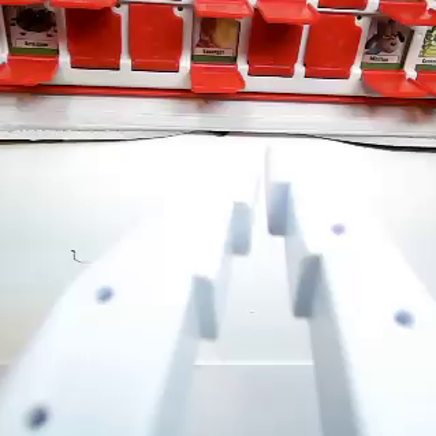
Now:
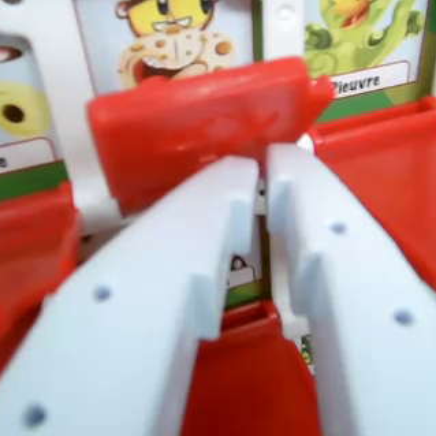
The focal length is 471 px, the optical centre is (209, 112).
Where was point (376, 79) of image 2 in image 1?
out of view
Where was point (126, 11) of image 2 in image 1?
out of view
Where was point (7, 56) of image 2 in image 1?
out of view
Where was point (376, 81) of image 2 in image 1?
out of view
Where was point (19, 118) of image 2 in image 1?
out of view
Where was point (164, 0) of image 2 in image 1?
out of view
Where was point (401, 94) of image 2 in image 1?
out of view
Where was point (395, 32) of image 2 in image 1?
out of view
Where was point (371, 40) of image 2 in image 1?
out of view
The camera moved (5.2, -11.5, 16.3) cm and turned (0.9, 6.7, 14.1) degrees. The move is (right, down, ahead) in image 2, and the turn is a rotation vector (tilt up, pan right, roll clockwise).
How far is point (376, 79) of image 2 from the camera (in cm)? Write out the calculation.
Match in image 1: out of view, so can't triangulate
Depth by eye ≈ 8.3 cm
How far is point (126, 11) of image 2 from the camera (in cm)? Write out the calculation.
Match in image 1: out of view, so can't triangulate
Depth by eye ≈ 6.6 cm
